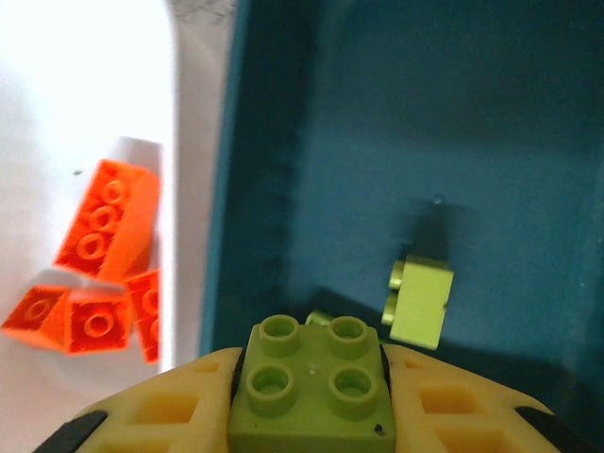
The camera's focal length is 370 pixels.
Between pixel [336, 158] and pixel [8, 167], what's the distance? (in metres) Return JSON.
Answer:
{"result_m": 0.202}
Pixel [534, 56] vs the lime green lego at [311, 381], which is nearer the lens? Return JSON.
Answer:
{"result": "lime green lego at [311, 381]"}
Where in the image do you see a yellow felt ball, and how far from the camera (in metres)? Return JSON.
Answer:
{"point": null, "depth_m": null}
